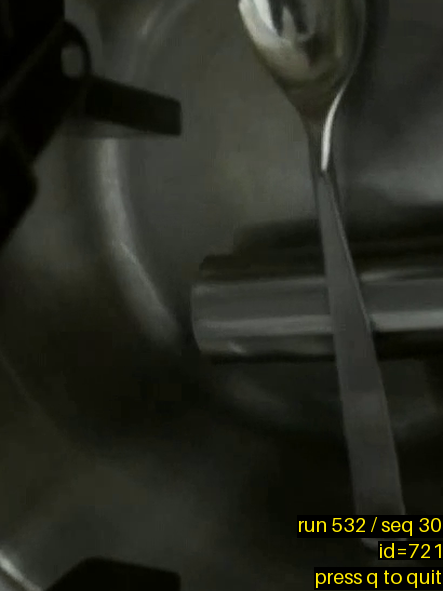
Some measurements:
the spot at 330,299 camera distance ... 20.7 centimetres.
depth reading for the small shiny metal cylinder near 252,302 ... 22.0 centimetres.
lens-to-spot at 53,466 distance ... 23.1 centimetres.
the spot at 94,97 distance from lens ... 12.3 centimetres.
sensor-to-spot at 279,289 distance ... 21.7 centimetres.
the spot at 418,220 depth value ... 21.4 centimetres.
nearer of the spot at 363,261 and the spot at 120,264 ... The spot at 363,261.
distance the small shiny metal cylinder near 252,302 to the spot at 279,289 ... 0.9 centimetres.
